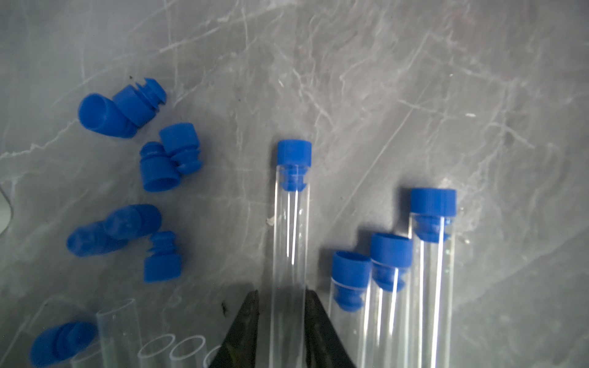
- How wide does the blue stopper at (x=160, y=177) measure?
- Approx. 1.5 centimeters.
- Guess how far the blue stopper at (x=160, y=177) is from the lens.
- Approx. 9.4 centimeters.
